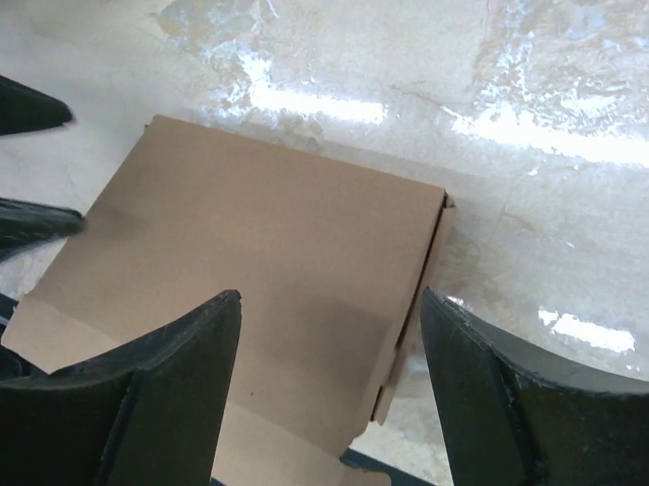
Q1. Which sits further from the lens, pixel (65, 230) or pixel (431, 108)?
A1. pixel (431, 108)

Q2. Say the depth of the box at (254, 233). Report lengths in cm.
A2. around 20.6 cm

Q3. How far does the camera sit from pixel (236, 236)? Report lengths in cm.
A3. around 20.7 cm

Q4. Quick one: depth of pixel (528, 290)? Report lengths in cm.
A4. around 21.7 cm

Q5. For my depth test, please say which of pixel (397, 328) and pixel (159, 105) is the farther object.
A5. pixel (159, 105)

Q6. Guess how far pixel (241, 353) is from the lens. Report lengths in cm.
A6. around 18.0 cm

